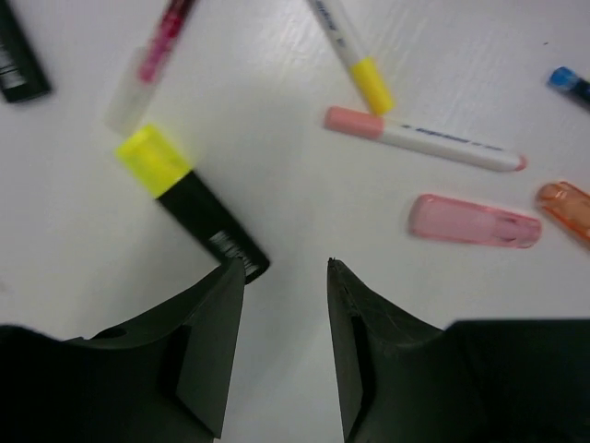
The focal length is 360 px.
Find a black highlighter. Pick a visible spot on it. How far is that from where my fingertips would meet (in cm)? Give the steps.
Where the fingertips would meet: at (282, 267), depth ≈ 14.9 cm
Black highlighter: at (148, 156), depth ≈ 18.8 cm
Forward = object depth − fingertip depth = 18.8 − 14.9 = 3.9 cm
Right of the fingertips ≈ -7.1 cm
Down from the fingertips ≈ -5.3 cm
Total distance = √(forward² + right² + down²) = √(3.9² + (-7.1)² + (-5.3)²) = 9.7 cm
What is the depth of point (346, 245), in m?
0.227
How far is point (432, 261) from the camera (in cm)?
23.6
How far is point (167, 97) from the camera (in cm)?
19.1
